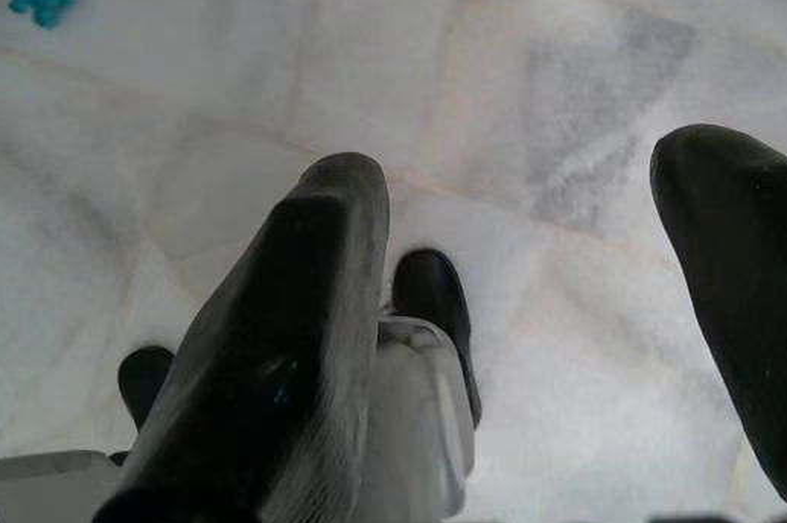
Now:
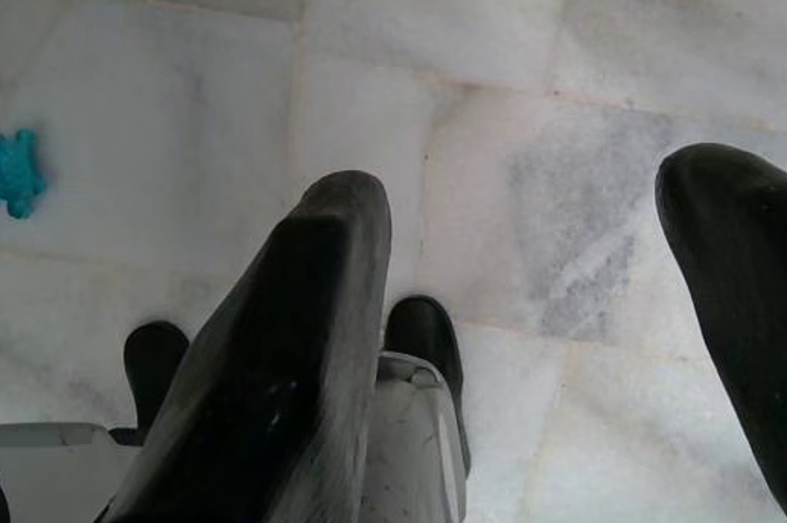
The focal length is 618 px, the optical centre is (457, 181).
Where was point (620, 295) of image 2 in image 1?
[615, 192]
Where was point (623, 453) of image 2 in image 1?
[593, 344]
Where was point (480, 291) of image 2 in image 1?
[479, 167]
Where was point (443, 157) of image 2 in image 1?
[464, 32]
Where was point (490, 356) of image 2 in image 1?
[480, 231]
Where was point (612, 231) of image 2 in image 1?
[618, 130]
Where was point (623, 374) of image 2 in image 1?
[605, 268]
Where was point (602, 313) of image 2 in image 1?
[595, 207]
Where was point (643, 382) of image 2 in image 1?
[623, 278]
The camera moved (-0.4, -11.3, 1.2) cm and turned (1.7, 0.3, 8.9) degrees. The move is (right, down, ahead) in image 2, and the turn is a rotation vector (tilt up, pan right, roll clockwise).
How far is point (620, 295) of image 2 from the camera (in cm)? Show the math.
Same point in image 1: (615, 192)
Lens distortion: small
With the camera's turn undone = (615, 192) rotated by (-1.7, -0.3, -8.9) degrees = (613, 186)
Parallax in y = 186 − 295 = -109 px
Pixels from centre = 186 − 181 = 5 px
Depth = (focal length × move down − pixels from centre × move ahead) / parallax = (618 × (-11.3) − 5 × 1.2) / (-109) = (-6983.4 − 6) / (-109) = -6989.4 / (-109) = 64.1 cm
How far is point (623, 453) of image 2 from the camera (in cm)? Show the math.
Same point in image 1: (593, 344)
Lens distortion: small
With the camera's turn undone = (593, 344) rotated by (-1.7, -0.3, -8.9) degrees = (616, 340)
Parallax in y = 340 − 453 = -113 px
Pixels from centre = 340 − 181 = 159 px
Depth = (focal length × move down − pixels from centre × move ahead) / parallax = (618 × (-11.3) − 159 × 1.2) / (-113) = (-6983.4 − 190.8) / (-113) = -7174.2 / (-113) = 63.5 cm
